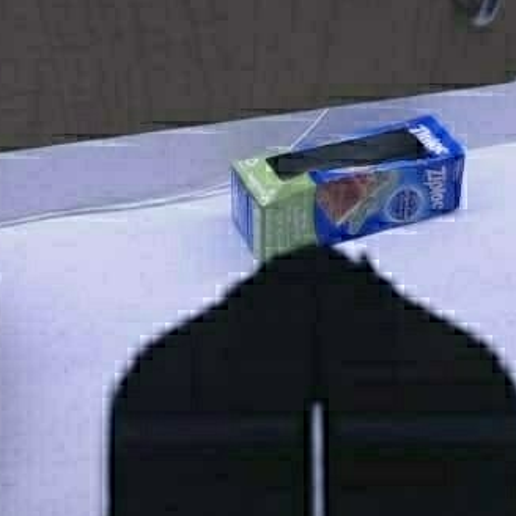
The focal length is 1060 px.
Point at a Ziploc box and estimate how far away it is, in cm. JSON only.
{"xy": [305, 200], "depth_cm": 74.8}
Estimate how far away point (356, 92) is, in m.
0.800
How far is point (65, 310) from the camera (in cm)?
74.1
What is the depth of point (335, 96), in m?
0.796
